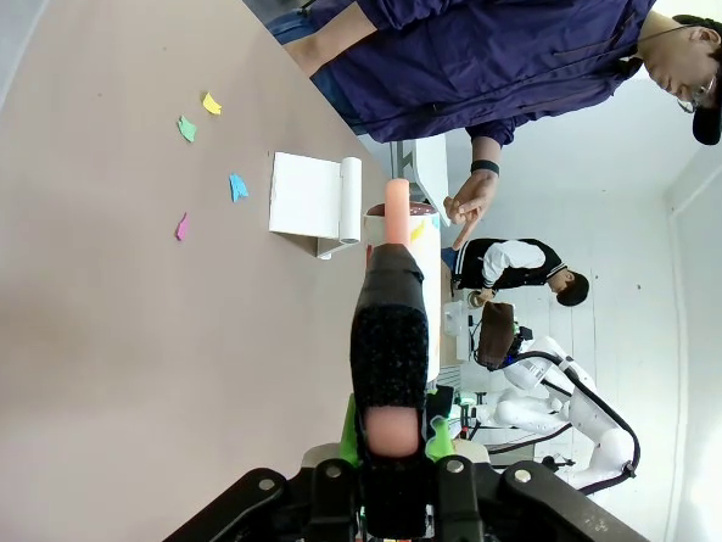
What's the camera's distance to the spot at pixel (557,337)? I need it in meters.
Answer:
3.61m.
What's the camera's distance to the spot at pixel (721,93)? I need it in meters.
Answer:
0.60m.
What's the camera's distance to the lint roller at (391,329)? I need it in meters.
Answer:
0.09m.
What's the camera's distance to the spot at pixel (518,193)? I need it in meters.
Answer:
3.93m.
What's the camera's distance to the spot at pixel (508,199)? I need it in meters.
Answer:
4.06m.
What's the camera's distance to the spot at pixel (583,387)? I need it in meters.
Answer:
1.09m.
